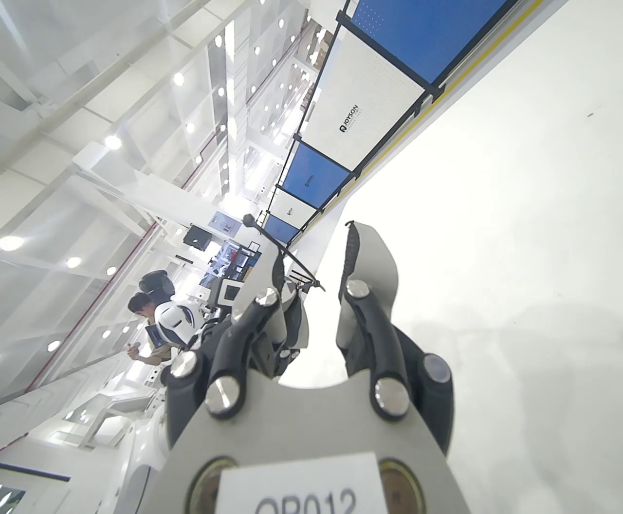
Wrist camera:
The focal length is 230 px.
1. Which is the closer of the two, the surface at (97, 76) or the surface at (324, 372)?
surface at (324, 372)
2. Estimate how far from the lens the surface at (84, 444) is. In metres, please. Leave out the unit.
3.86
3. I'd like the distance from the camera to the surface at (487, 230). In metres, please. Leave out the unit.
0.21
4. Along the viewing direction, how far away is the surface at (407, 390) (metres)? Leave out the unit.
0.06
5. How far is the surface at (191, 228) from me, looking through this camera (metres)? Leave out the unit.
4.29
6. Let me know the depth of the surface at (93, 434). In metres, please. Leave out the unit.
4.07
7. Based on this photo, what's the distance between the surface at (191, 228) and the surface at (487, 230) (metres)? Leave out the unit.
4.85
